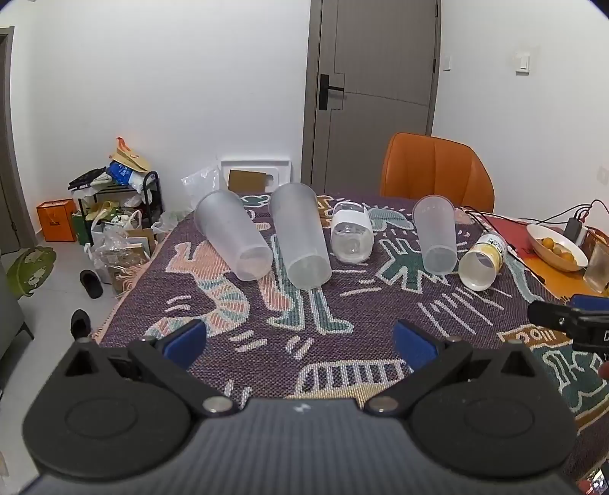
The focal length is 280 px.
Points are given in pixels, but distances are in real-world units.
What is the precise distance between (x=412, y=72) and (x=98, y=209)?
235.2cm

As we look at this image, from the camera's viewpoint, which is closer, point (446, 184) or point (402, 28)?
point (446, 184)

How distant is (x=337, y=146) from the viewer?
172.0 cm

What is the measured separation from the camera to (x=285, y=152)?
1730 mm

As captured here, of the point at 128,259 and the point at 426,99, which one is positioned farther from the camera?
the point at 426,99

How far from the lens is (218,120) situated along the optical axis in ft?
5.201

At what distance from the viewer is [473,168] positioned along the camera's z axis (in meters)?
0.866

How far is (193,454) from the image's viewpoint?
0.039 metres

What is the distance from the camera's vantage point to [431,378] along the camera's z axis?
0.063 metres

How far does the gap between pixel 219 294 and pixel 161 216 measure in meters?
1.499

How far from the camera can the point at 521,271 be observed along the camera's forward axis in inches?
15.77

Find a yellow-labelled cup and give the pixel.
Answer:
[482, 263]

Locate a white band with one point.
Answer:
[351,217]

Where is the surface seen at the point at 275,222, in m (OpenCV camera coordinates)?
(-0.039, -0.047, 0.418)

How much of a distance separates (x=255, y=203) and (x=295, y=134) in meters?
1.261

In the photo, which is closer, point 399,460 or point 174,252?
point 399,460

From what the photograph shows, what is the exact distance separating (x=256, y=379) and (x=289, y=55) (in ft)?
5.752

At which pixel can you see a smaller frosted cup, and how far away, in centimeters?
[436,240], 39.1 centimeters

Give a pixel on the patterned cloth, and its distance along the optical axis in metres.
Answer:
[305, 312], 0.325 metres

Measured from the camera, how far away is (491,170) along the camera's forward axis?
1.114 m

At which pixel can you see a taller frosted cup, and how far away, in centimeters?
[301, 236], 36.3 centimeters

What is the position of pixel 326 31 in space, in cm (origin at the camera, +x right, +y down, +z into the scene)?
(15.1, -135.2, 131.9)
